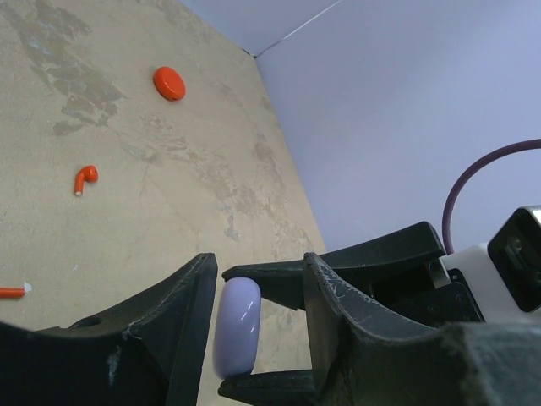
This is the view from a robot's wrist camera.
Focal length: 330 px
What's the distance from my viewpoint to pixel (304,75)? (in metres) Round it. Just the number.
0.84
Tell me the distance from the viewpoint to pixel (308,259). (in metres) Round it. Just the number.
0.13
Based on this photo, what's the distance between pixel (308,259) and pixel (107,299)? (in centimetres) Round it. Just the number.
23
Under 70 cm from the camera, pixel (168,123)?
Yes.
